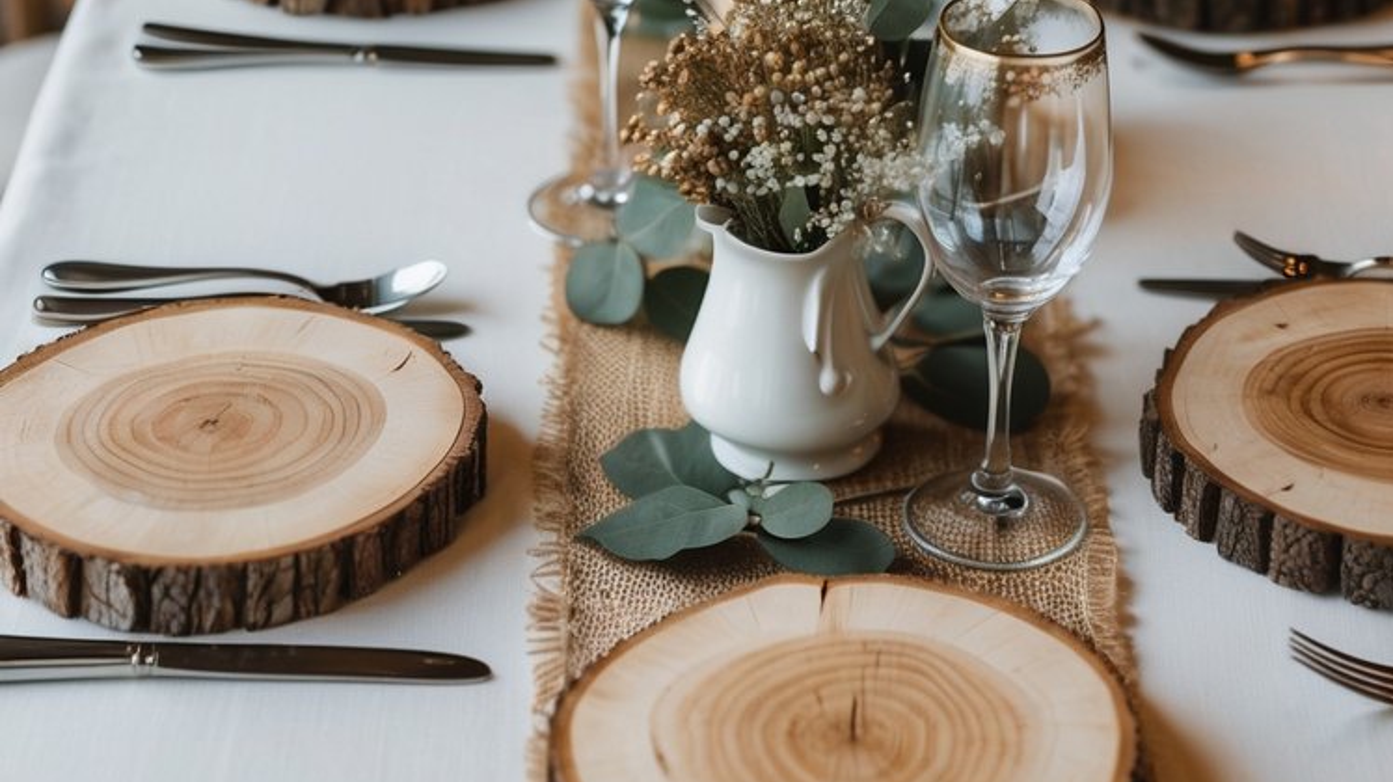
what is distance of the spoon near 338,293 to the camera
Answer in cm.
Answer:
190.2 cm
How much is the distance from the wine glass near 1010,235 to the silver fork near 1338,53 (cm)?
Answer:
53.6 cm
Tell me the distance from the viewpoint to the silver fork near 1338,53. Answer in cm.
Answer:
216.9 cm
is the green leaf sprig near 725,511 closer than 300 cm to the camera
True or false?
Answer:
true
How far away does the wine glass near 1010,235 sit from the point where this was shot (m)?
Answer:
1.679 m
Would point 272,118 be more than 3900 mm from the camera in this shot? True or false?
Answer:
false
